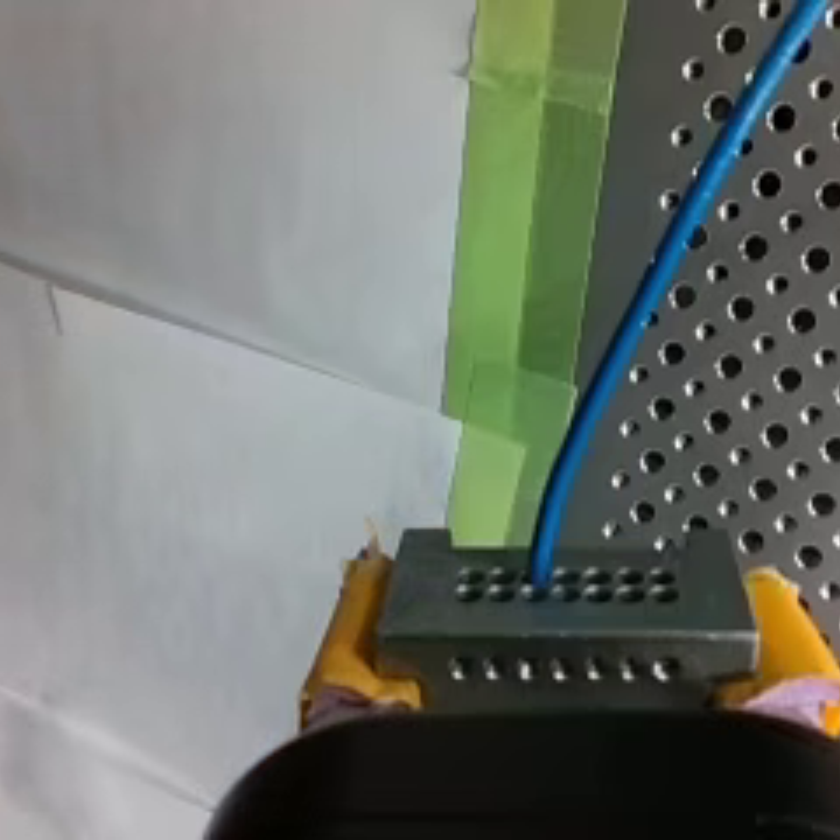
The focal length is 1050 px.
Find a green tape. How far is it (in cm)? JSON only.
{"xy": [544, 68], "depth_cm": 34.8}
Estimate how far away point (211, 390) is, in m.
0.440
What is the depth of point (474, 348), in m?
0.386
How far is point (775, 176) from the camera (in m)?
0.337
